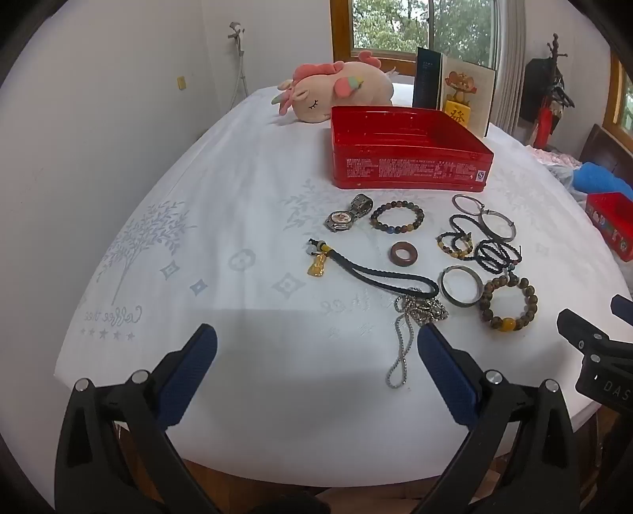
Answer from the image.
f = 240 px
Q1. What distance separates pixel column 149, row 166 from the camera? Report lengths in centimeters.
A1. I'd estimate 100.9 centimeters.

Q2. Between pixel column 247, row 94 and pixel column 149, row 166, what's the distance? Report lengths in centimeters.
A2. Straight line: 105.7 centimeters.

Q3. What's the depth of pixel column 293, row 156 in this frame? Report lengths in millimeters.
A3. 420 millimeters, roughly.

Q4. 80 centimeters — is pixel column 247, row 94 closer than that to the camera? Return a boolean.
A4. false

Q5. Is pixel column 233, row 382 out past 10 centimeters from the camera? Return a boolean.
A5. true

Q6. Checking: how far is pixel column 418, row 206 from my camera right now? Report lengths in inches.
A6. It's roughly 11.5 inches from the lens.

